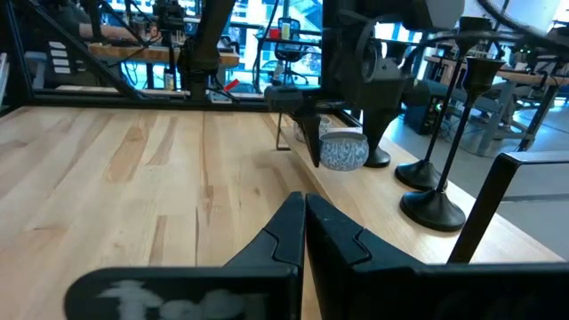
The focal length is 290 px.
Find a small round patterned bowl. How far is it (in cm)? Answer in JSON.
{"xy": [344, 150], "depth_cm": 32.2}
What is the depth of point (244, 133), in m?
0.61
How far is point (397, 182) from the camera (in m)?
0.39
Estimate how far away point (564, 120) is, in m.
3.72
